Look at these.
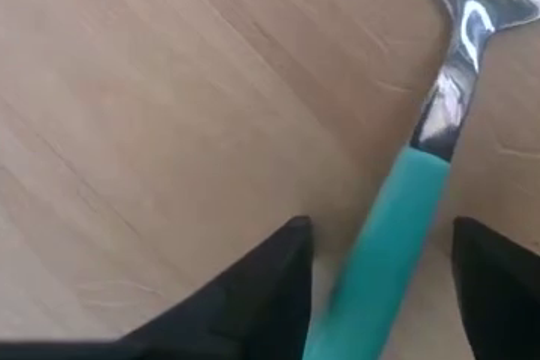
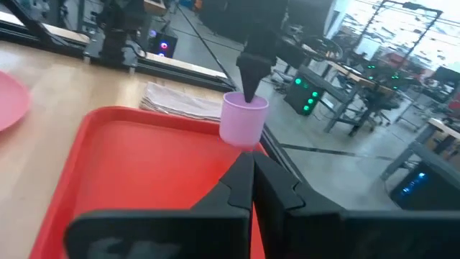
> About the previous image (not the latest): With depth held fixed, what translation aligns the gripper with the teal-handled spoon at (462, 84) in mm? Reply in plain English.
13 mm to the right and 36 mm up to line up with the teal-handled spoon at (462, 84).
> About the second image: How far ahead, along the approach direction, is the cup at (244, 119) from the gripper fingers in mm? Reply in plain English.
307 mm forward.
